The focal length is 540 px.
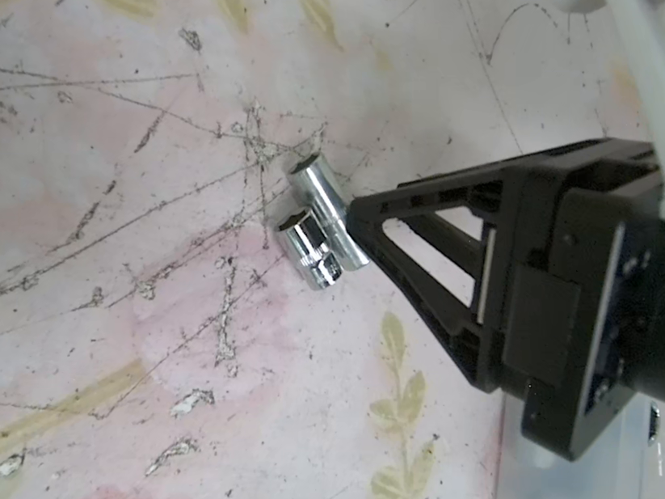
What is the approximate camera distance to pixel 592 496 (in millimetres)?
263

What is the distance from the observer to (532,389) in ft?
0.497

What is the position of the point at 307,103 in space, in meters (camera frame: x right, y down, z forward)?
(-0.012, -0.059, 0.233)

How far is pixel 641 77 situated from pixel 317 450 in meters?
0.172

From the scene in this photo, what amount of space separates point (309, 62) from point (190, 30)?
0.180ft

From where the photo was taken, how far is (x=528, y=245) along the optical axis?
6.16 inches

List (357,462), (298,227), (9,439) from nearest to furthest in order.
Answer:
(9,439) < (298,227) < (357,462)

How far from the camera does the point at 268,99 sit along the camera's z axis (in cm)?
22.1

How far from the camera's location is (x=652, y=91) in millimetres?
148

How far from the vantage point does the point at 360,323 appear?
252 millimetres

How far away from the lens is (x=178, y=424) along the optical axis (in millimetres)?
199

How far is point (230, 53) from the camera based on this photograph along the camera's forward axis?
8.30 inches

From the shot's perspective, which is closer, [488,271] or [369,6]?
[488,271]

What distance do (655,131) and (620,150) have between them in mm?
31

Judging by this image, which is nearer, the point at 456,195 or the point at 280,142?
the point at 456,195

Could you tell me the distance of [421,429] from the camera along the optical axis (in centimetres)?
27.5

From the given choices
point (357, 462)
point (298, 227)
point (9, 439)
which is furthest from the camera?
point (357, 462)

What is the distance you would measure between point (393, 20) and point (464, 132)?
0.066m

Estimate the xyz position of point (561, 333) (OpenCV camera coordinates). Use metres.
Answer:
(0.055, 0.019, 0.145)

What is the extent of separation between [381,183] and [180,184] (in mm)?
99

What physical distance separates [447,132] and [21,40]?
198 millimetres

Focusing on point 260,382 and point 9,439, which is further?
point 260,382

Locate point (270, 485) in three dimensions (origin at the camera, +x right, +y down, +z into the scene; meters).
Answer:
(-0.027, 0.091, 0.224)
